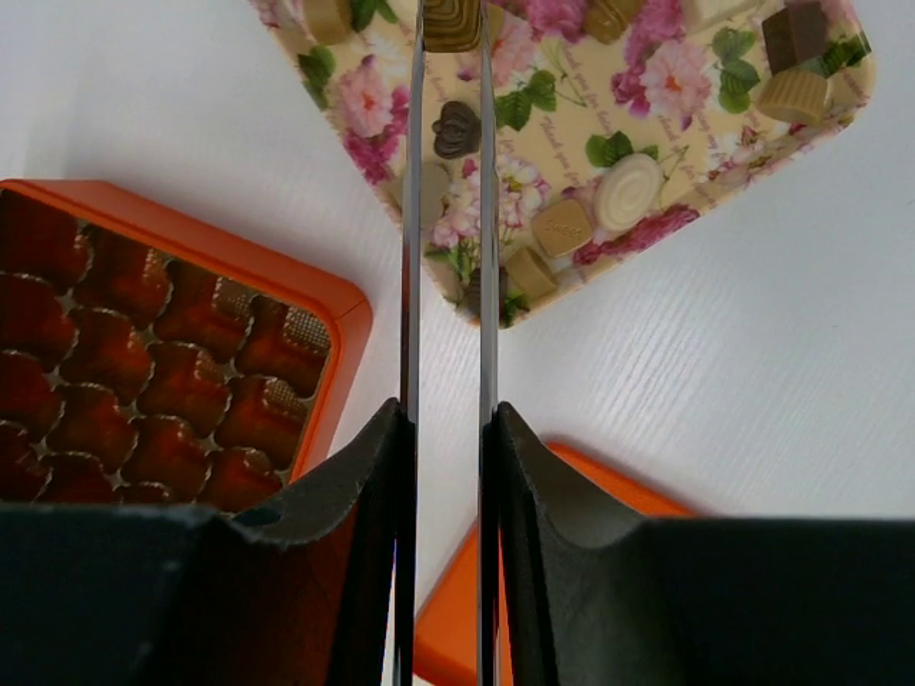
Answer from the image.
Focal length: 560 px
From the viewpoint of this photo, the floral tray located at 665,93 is 0.254 m away.
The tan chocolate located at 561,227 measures 0.026 m across.
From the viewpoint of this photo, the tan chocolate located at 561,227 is 0.266 m away.
